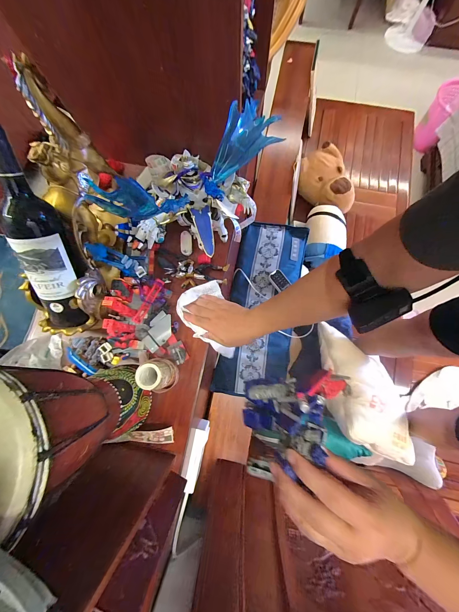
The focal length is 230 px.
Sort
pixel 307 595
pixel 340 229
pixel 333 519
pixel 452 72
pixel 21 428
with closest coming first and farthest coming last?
1. pixel 21 428
2. pixel 333 519
3. pixel 307 595
4. pixel 340 229
5. pixel 452 72

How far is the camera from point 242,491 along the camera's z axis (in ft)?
2.11

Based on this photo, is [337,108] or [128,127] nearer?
[128,127]

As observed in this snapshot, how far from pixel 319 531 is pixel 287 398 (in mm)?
110

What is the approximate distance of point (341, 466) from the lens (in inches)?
9.17

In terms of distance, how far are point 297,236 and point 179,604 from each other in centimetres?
99.2

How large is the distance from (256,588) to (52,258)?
2.293 feet

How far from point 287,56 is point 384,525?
155.9cm

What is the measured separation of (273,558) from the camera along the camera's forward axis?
508mm

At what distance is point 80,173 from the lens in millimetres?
384

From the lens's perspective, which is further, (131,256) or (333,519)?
(131,256)

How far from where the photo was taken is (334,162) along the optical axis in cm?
102.7

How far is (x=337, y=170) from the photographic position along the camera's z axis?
3.304ft

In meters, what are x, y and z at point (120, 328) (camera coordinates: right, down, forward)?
(-0.213, 0.044, 0.449)

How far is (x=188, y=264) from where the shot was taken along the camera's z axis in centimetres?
48.5

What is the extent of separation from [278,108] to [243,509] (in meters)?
1.66

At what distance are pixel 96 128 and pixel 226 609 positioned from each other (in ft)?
3.15

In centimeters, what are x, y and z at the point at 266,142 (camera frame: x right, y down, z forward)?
(4.4, -19.5, 27.2)

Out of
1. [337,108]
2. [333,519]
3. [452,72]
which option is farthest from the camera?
[452,72]

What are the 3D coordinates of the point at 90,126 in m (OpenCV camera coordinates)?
(-0.291, -0.376, 0.479)

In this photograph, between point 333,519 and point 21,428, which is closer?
point 21,428

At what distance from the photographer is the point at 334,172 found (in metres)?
1.01

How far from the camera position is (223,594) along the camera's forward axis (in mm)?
429
